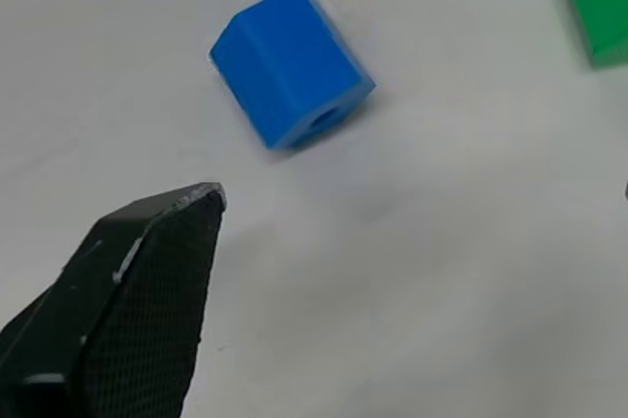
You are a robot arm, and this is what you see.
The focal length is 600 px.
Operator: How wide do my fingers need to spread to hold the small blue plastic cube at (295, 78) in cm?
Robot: approximately 2.9 cm
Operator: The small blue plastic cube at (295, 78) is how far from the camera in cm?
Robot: approximately 13.7 cm
